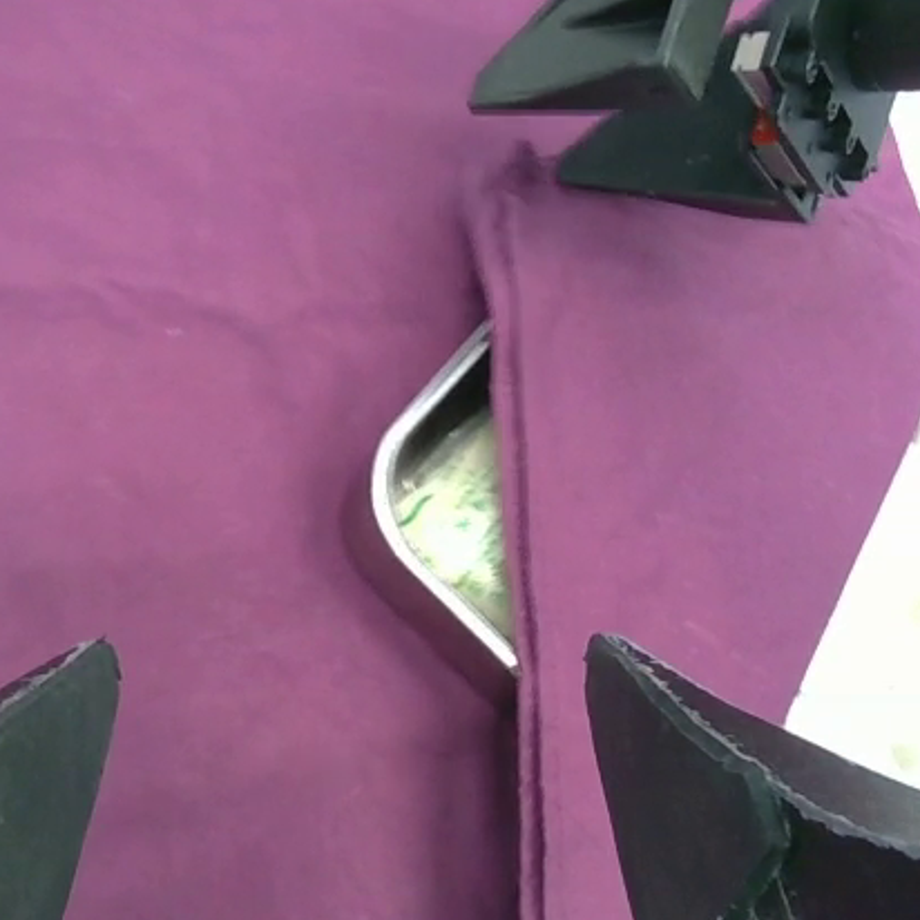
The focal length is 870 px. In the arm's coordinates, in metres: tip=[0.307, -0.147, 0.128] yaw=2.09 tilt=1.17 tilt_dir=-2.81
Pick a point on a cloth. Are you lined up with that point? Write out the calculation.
Cloth: at (70, 269)
Going straight down, the gripper lands at: (203, 699)
Gap right in the image ~ -0.049 m
Gap up in the image ~ 0.124 m
Image right, in the arm's axes = (cos(yaw), sin(yaw)) = (cos(2.09), sin(2.09)) = (-0.496, 0.868)
Image up, in the arm's axes = (-sin(yaw), cos(yaw)) = (-0.868, -0.496)
Move = gap right * image right + gap up * image up = -0.049 * (-0.496, 0.868) + 0.124 * (-0.868, -0.496) = (-0.083, -0.104) m
New position = tip + move = (0.307, -0.147) + (-0.083, -0.104) = (0.224, -0.251) m
Distance to move = sqrt((-0.083)**2 + (-0.104)**2) = 0.133 m
Lined up (within 0.02 m)? 0.133 >= 0.02, so no
